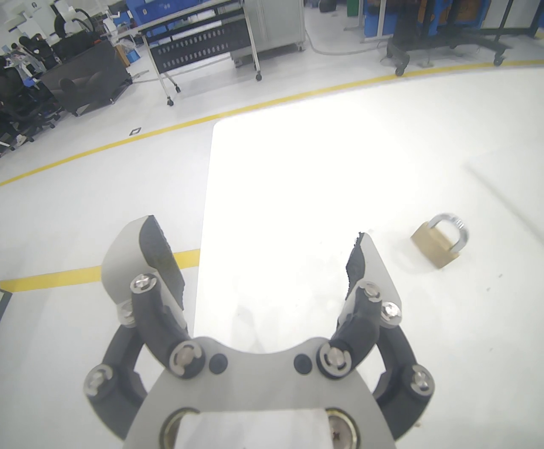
The width of the padlock is 4.1 centimeters.
